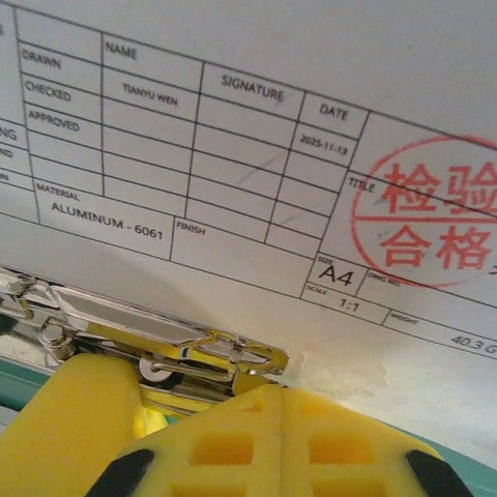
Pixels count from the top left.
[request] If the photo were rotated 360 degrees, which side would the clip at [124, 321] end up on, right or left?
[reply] left
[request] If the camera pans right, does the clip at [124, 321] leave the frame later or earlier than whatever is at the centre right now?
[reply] earlier
